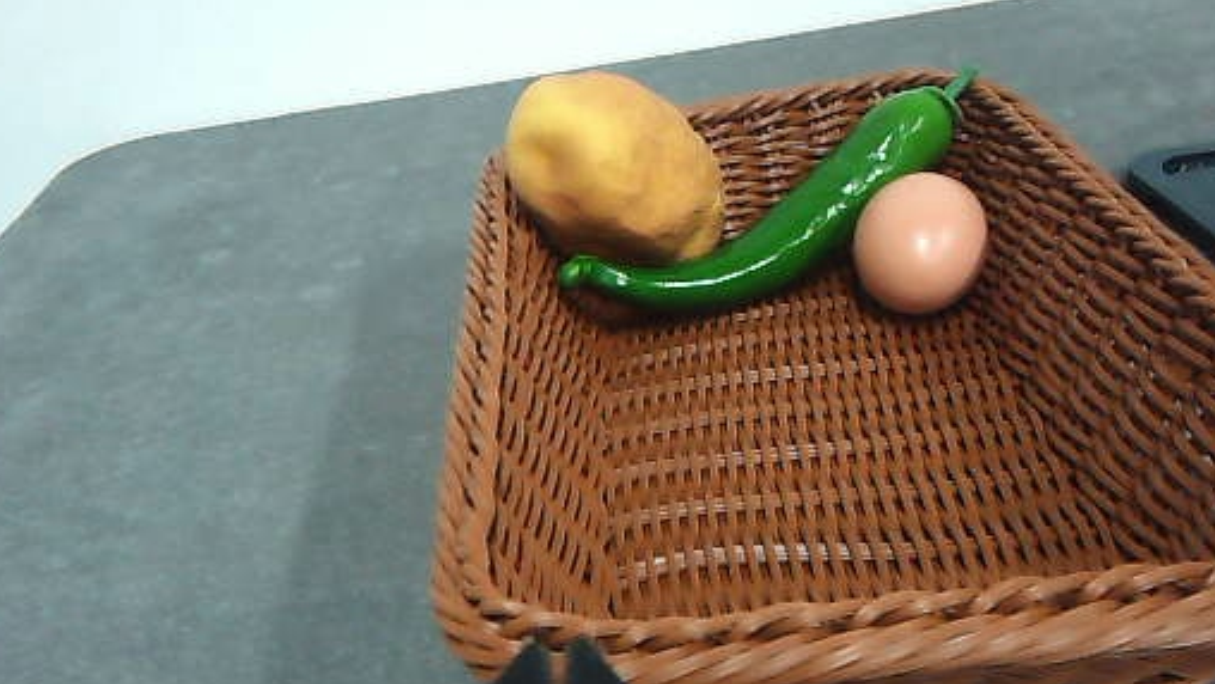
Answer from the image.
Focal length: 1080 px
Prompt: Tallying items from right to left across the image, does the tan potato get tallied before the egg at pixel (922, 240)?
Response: no

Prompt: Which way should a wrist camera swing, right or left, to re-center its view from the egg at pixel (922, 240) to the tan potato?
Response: left

